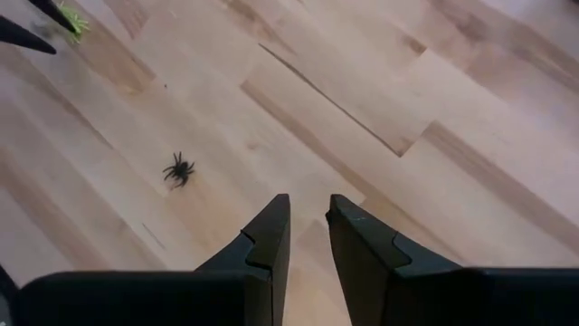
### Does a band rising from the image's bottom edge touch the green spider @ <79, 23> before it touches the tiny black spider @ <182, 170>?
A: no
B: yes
A

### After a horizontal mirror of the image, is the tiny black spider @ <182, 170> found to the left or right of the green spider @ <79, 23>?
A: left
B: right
A

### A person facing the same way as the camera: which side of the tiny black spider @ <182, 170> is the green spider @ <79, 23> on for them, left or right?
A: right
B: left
B

